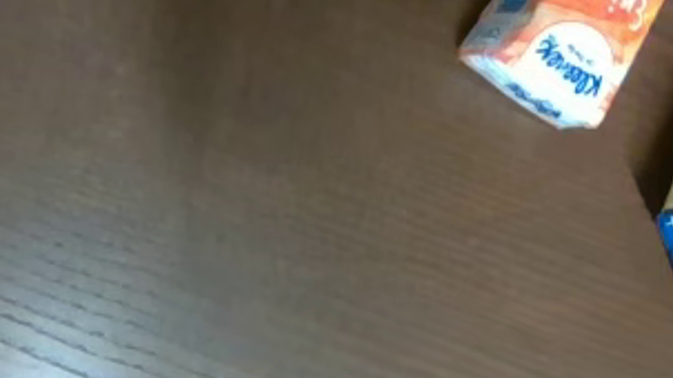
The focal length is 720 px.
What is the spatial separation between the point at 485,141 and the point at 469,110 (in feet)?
0.045

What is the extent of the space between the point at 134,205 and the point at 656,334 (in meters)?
0.226

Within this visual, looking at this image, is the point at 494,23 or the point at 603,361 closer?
the point at 494,23

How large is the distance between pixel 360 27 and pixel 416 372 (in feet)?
0.450

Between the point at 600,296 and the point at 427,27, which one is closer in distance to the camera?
the point at 427,27

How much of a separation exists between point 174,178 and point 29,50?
0.068 metres

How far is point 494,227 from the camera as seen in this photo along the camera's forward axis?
0.298 m

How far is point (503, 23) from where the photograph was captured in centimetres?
26.9

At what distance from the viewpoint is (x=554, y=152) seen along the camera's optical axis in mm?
303

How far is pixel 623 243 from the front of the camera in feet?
1.024

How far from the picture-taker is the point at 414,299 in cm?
29.1

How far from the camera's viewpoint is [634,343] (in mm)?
315

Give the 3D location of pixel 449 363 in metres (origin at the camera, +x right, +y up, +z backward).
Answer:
(0.046, -0.072, -0.296)

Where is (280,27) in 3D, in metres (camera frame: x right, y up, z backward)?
(-0.021, 0.059, -0.275)

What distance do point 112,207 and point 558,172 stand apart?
17.8 centimetres

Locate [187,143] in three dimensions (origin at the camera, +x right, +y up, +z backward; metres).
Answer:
(-0.056, 0.017, -0.267)

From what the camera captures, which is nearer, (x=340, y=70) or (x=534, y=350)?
(x=340, y=70)

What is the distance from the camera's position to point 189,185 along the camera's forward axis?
0.880ft

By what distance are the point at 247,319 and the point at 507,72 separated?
13.1 cm

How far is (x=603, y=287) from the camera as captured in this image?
0.311 metres

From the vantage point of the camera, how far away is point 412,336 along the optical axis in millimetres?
291

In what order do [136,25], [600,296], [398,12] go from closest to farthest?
[136,25] → [398,12] → [600,296]

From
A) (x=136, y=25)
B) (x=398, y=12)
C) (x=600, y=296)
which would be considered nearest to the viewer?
(x=136, y=25)
